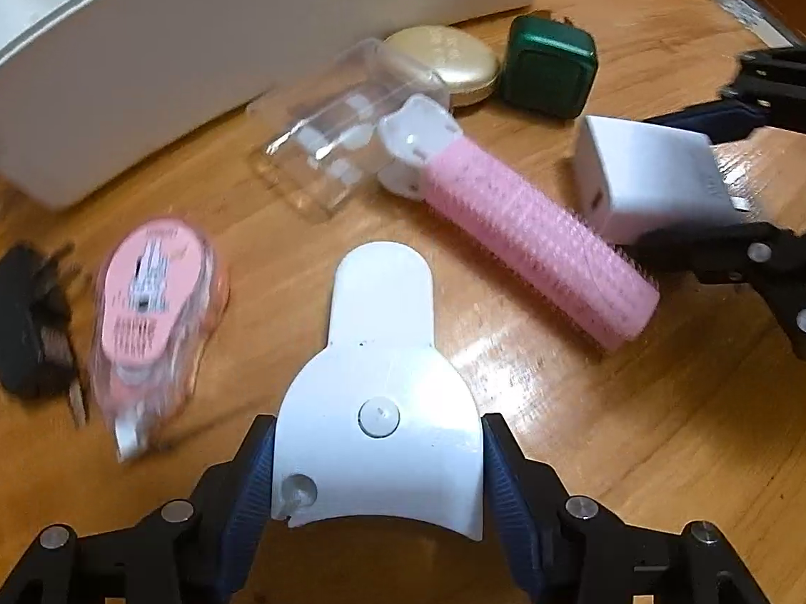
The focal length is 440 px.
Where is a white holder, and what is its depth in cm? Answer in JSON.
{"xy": [380, 370], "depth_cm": 11.6}
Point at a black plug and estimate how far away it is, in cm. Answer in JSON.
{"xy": [23, 327], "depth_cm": 11.7}
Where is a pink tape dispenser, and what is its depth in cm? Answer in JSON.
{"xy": [160, 305], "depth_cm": 12.4}
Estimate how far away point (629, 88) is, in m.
0.180
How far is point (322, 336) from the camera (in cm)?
13.6
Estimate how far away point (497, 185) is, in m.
0.132
